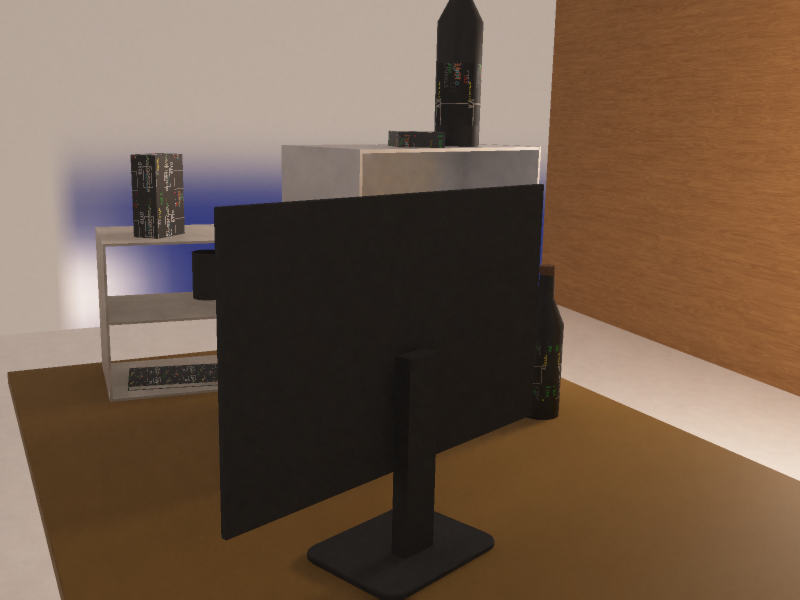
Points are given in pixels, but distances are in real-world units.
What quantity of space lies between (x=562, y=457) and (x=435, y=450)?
0.446 m

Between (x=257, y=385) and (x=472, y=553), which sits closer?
(x=257, y=385)

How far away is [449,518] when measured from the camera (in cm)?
124.7

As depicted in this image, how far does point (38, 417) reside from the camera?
1.649m

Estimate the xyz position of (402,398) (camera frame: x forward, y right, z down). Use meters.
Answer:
(1.091, 0.003, 0.124)

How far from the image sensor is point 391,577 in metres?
1.083

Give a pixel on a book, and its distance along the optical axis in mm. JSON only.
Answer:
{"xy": [172, 376], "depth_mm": 1876}

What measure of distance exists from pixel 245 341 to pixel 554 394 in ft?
3.021

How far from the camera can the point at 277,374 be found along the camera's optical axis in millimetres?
950

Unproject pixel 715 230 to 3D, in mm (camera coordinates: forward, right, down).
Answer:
(5233, 1908, -420)

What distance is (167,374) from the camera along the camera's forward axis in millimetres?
1890

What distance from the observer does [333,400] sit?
1.021 meters

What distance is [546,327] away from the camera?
5.437ft

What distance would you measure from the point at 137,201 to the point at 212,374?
407 millimetres

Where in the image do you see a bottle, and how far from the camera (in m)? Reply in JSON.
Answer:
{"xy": [547, 349], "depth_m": 1.666}

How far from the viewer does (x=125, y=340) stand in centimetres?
556.0

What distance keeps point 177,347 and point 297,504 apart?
459.8cm

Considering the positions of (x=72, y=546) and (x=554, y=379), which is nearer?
(x=72, y=546)

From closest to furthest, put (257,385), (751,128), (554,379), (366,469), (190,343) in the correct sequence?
1. (257,385)
2. (366,469)
3. (554,379)
4. (751,128)
5. (190,343)
